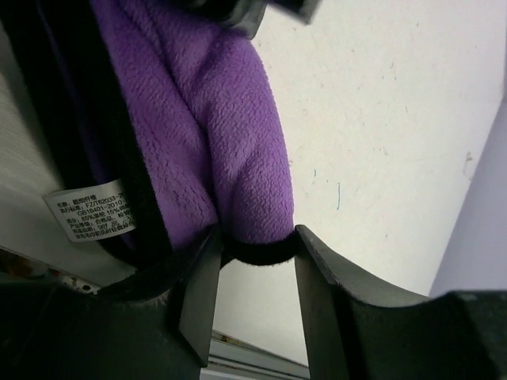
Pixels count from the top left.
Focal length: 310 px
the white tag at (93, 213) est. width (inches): 1.0
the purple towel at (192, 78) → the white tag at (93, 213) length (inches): 2.4
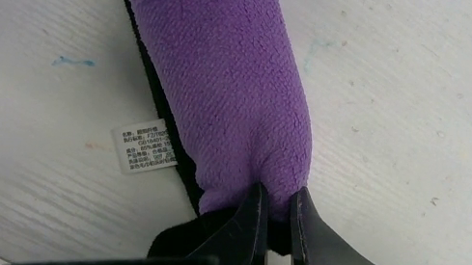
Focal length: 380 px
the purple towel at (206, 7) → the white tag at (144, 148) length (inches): 2.7
